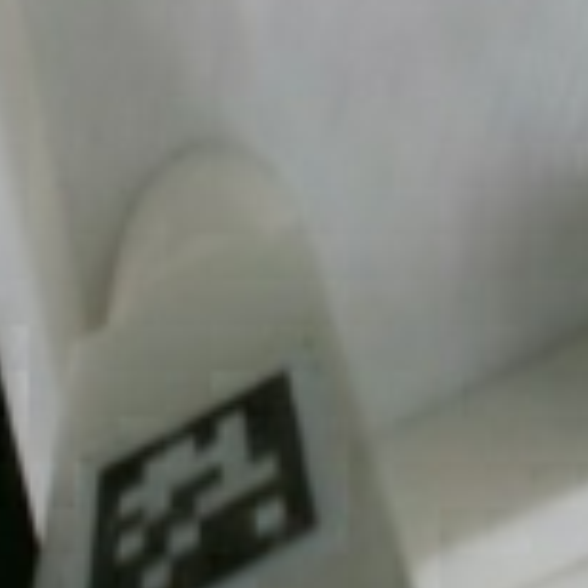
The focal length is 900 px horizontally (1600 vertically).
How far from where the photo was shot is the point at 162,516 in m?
0.083

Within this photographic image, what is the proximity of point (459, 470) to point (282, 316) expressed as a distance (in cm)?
4.7

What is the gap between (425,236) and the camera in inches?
5.70

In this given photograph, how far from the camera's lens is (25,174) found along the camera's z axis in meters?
0.116

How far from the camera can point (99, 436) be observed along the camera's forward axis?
0.098 m

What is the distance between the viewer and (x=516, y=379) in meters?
0.150

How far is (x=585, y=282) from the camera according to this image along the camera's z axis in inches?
5.90

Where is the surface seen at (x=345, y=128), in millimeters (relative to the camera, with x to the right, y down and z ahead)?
(8, -14, 140)

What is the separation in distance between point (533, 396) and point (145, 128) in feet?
0.216

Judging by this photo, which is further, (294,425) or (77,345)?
(77,345)

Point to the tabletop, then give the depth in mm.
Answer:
(362, 19), 137 mm

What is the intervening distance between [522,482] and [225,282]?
49 mm

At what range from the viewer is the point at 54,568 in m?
0.083

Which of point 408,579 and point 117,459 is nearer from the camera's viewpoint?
point 408,579

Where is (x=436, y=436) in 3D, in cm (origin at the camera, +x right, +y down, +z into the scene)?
(2.3, 1.3, 14.6)

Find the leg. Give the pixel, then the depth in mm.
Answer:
(208, 505), 82 mm

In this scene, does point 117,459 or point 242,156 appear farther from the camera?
point 242,156

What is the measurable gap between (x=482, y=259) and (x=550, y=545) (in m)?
0.030

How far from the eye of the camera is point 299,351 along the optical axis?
9.5 centimetres
